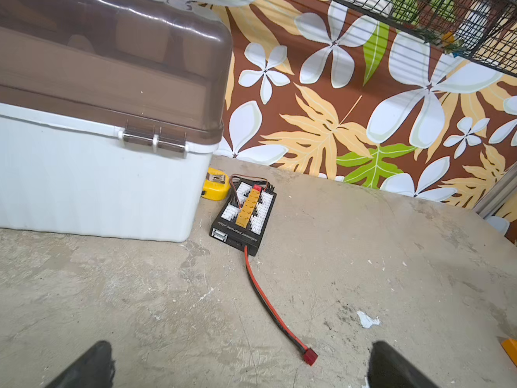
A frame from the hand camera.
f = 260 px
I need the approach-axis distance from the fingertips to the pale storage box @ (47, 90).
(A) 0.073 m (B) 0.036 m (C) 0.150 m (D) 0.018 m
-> C
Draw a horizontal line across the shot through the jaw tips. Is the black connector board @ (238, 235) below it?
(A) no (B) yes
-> A
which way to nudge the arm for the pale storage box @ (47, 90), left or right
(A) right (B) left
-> B
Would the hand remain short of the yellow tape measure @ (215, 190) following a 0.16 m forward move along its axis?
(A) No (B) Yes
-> B
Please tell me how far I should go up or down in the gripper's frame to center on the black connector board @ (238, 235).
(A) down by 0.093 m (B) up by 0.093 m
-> A
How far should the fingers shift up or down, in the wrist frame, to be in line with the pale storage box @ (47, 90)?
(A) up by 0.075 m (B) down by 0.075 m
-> A
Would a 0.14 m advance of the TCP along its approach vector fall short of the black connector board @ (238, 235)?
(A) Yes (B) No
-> A
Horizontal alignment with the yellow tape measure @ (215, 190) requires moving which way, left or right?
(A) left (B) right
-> A
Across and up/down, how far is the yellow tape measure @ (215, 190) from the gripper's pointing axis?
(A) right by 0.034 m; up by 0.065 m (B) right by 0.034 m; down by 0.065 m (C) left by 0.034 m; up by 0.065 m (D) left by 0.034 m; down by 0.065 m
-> D
